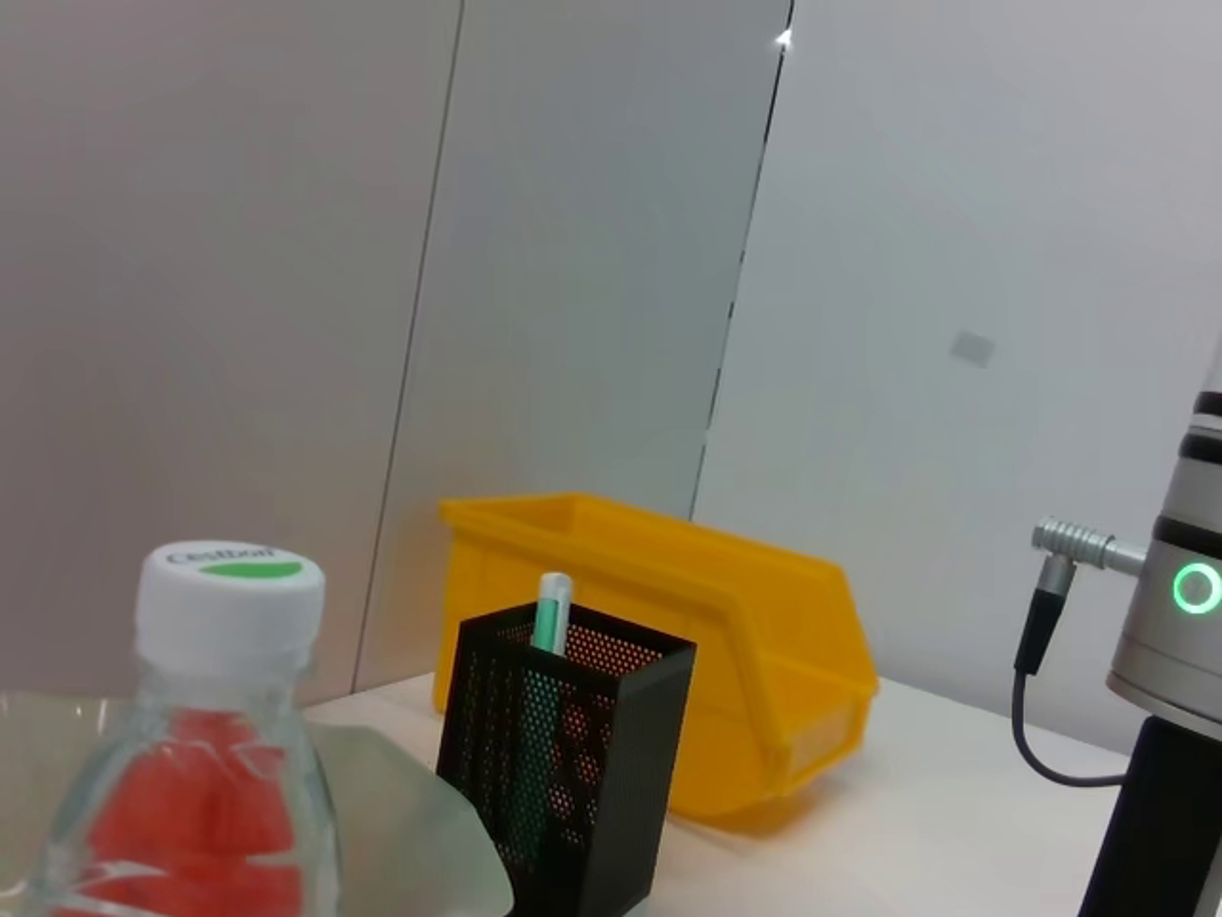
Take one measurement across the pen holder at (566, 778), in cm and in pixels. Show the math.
Physical size ≈ 9.7 cm
Opposite edges: (441, 738), (670, 780)
Size in pixels = √((670 - 441)² + (780 - 738)²) = 233 px
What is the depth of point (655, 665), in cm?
44.4
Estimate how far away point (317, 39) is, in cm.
53.6
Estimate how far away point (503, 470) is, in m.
0.742
